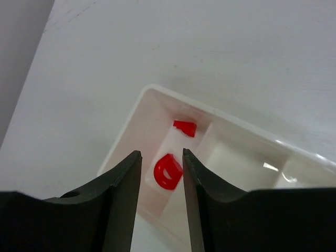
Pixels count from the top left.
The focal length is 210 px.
* **estimated depth of the curved red lego at (169,171):** 0.29m
